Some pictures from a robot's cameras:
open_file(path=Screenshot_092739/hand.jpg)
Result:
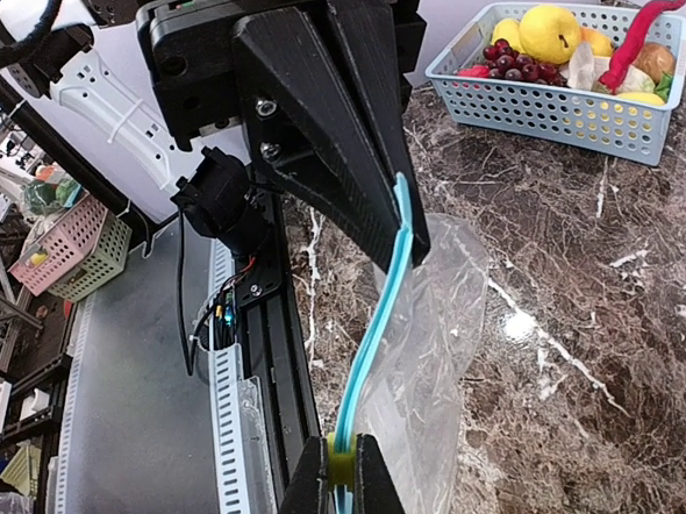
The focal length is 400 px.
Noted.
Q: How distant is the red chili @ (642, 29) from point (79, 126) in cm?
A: Approx. 81.7 centimetres.
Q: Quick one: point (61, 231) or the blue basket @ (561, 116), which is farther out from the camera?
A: Point (61, 231).
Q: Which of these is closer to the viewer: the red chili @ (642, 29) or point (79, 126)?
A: The red chili @ (642, 29).
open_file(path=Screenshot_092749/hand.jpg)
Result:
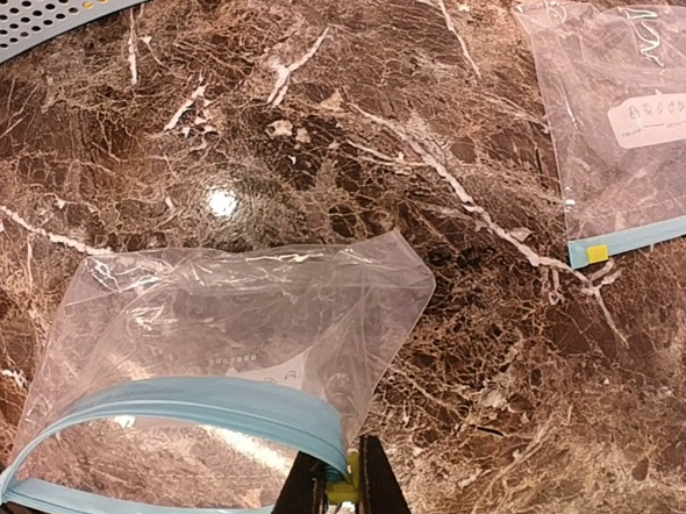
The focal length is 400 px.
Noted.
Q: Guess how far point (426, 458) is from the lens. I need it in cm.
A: Approx. 20.2 centimetres.
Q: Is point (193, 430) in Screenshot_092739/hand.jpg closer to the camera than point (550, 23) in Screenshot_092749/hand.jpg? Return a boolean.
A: False
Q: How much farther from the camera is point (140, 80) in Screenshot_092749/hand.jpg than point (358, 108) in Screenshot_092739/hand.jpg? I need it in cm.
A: 14.4 centimetres.
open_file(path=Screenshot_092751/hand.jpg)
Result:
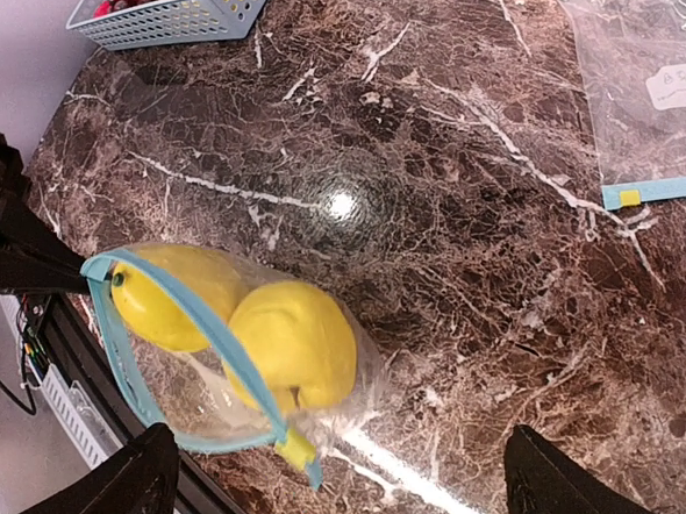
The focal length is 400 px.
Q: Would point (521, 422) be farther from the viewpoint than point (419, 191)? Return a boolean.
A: False
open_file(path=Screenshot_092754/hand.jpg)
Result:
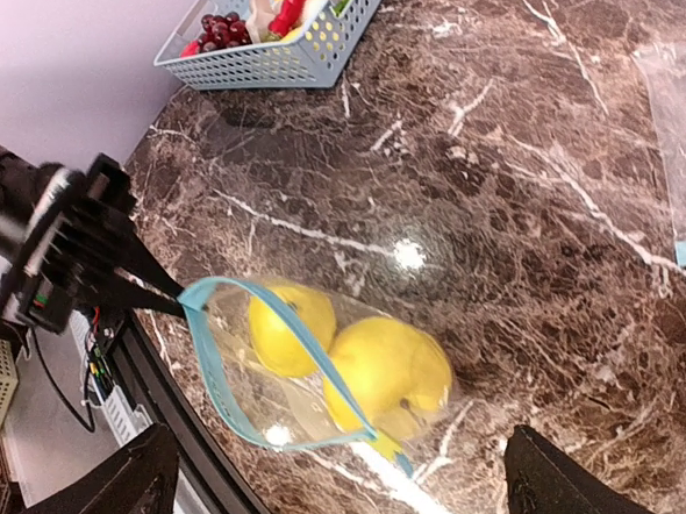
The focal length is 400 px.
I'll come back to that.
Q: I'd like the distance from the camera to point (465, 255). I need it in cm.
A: Approx. 28.1 centimetres.
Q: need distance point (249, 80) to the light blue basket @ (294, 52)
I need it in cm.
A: Approx. 11.8 centimetres.
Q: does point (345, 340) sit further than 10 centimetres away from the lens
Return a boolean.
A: True
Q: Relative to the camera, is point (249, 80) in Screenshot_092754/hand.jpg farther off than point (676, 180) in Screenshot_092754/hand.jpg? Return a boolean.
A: True
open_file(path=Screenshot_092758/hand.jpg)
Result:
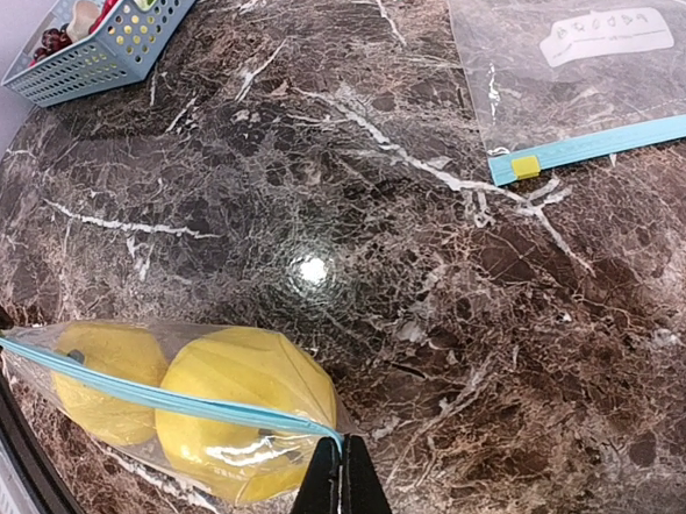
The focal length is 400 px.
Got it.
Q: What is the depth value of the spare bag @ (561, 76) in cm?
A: Approx. 20.4 centimetres.
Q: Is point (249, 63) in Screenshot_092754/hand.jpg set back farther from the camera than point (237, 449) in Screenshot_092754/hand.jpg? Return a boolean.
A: True
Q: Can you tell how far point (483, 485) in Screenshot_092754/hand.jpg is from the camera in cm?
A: Approx. 22.2 centimetres.
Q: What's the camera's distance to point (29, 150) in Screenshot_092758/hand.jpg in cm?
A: Approx. 42.3 centimetres.
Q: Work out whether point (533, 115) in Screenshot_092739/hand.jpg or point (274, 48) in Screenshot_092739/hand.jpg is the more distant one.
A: Point (533, 115) in Screenshot_092739/hand.jpg.
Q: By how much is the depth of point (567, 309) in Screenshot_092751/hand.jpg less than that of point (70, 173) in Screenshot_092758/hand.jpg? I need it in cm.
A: 12.7 centimetres.
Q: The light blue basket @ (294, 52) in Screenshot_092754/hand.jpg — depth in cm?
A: Approx. 35.1 centimetres.
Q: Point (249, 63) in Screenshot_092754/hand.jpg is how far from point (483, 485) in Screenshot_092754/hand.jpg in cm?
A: Approx. 45.1 centimetres.
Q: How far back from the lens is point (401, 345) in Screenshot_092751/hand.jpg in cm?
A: Approx. 25.6 centimetres.
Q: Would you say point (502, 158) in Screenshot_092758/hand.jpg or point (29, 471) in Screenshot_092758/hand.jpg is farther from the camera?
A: Point (29, 471) in Screenshot_092758/hand.jpg.
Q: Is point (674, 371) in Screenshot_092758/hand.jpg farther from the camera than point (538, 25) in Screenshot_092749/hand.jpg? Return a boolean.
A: False
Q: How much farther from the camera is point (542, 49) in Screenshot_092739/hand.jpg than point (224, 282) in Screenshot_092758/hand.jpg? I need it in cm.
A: 14.0 centimetres.
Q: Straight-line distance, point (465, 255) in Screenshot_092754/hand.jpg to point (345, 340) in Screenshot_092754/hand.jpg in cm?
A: Approx. 11.5 centimetres.
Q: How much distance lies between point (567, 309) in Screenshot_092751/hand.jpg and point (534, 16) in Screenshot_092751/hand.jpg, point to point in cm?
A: Approx. 23.6 centimetres.
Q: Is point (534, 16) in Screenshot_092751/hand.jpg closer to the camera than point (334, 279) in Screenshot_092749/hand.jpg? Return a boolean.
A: False
